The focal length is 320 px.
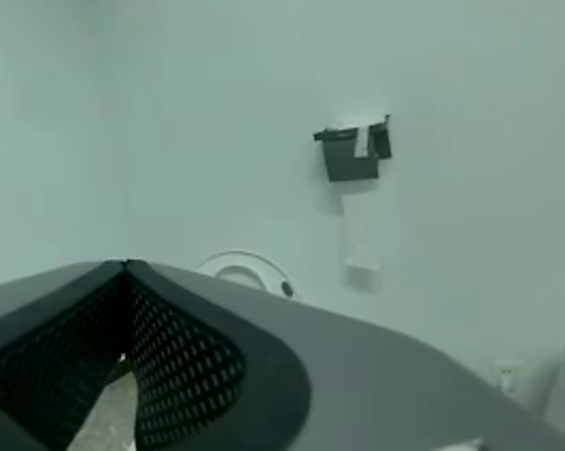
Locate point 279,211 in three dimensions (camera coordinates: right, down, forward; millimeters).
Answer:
(-10, -44, 1106)

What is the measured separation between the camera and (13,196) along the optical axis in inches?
37.91

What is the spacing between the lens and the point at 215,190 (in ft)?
3.886

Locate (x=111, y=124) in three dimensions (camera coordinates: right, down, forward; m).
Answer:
(-0.784, -0.452, 1.320)

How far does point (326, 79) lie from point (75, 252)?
1217mm

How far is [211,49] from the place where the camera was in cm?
101.5

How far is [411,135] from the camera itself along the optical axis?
88.8 cm

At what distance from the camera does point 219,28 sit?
3.204ft

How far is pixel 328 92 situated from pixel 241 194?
0.446 meters

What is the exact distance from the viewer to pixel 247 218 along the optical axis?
1161 millimetres

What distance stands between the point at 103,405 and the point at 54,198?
0.984 m

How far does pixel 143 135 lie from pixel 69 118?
36.5 cm

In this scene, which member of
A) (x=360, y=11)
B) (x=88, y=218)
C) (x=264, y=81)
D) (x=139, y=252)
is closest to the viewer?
(x=360, y=11)

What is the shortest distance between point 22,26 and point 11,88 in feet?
1.024

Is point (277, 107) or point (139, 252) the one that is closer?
point (277, 107)

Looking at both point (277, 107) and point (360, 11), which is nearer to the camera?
point (360, 11)

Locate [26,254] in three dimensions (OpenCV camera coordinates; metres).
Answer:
(-0.971, 0.190, 1.044)

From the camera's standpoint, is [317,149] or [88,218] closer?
[317,149]

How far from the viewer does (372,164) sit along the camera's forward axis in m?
0.857

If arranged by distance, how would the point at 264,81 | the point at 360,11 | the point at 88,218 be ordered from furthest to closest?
the point at 88,218, the point at 264,81, the point at 360,11

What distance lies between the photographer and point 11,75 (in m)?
0.863

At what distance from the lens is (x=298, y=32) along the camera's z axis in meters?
0.897

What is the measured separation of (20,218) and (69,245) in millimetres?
265
